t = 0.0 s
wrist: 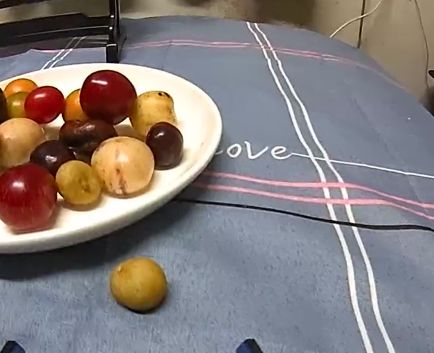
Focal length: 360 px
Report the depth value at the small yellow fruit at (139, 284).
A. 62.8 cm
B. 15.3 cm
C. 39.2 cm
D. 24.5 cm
B. 15.3 cm

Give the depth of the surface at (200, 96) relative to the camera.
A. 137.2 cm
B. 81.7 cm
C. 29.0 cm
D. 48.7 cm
C. 29.0 cm

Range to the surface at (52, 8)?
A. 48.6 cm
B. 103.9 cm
B. 103.9 cm

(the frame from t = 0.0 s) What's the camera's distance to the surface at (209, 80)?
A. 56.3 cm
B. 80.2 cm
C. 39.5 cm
C. 39.5 cm

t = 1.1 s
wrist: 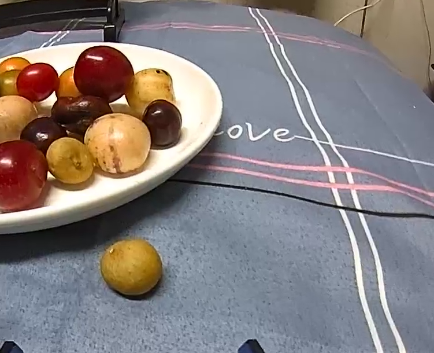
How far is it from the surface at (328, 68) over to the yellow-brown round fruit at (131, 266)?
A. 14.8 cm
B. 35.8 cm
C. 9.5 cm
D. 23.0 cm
B. 35.8 cm

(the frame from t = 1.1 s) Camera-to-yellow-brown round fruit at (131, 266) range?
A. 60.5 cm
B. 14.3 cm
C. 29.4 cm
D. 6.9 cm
B. 14.3 cm

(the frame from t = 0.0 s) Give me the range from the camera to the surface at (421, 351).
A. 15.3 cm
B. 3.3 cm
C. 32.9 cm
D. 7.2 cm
A. 15.3 cm

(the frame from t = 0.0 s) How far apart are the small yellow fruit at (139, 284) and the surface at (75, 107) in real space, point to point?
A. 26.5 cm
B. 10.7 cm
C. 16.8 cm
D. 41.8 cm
C. 16.8 cm

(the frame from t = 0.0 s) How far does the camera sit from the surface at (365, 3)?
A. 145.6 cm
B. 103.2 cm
B. 103.2 cm

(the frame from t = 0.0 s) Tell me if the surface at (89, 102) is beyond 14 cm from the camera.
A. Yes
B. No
A. Yes

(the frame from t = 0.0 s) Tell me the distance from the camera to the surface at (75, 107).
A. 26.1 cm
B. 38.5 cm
A. 26.1 cm

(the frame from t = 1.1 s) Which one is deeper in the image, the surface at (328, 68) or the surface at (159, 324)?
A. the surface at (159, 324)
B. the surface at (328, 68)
B. the surface at (328, 68)

